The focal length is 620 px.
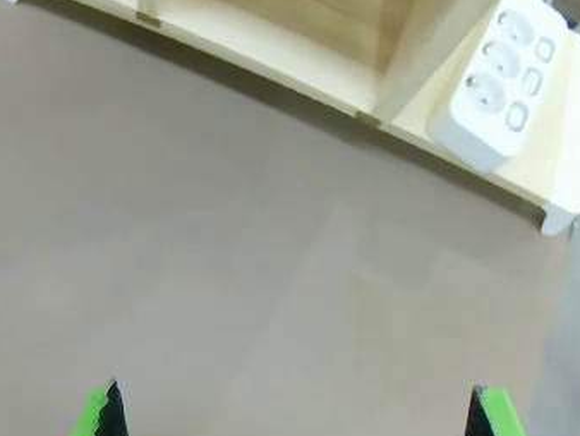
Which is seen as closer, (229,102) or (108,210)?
(108,210)

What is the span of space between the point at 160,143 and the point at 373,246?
7.82 inches

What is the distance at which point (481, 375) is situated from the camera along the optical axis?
1.686 ft

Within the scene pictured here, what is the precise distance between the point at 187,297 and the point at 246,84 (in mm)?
194

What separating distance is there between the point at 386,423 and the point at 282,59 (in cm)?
30.3

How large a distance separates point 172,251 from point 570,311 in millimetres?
1401

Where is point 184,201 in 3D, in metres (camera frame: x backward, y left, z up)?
(-0.499, 0.085, 0.013)

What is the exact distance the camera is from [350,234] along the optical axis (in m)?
0.522

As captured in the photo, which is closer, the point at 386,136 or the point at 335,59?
the point at 335,59

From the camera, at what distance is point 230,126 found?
1.720 feet

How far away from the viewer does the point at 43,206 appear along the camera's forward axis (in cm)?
47.2

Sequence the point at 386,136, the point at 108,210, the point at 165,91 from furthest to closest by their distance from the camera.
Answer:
the point at 386,136
the point at 165,91
the point at 108,210

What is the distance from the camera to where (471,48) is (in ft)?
1.691

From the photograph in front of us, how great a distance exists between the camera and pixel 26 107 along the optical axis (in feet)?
1.608

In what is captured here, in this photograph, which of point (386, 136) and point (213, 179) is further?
point (386, 136)

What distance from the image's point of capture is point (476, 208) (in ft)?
1.820

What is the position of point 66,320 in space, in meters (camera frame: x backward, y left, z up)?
(-0.453, 0.172, -0.078)

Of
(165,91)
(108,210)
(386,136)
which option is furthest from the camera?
(386,136)

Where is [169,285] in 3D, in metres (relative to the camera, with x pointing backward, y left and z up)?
(-0.478, 0.095, -0.053)

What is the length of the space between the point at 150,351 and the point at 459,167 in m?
0.320

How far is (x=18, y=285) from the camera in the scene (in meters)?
0.451

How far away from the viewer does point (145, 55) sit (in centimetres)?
52.5

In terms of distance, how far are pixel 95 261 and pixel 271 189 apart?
15.6 centimetres
